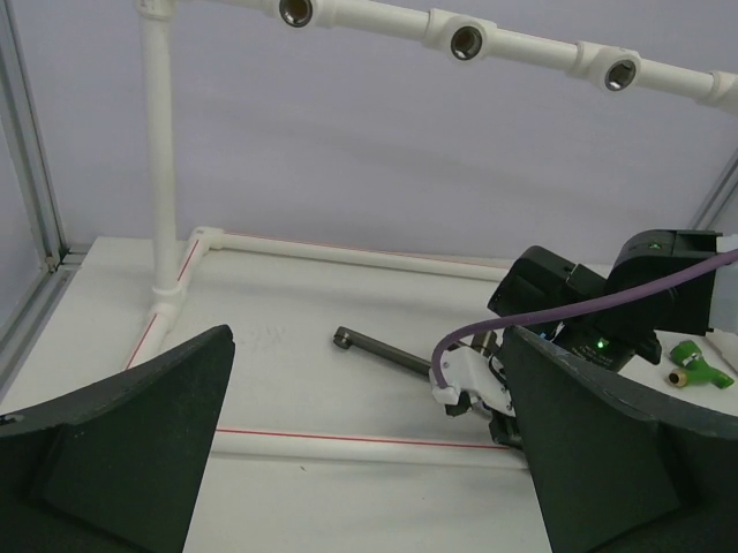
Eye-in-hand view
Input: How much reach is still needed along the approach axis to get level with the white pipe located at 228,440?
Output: 8.6 cm
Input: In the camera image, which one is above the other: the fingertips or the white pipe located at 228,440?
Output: The fingertips
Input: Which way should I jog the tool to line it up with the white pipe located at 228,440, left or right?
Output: Left
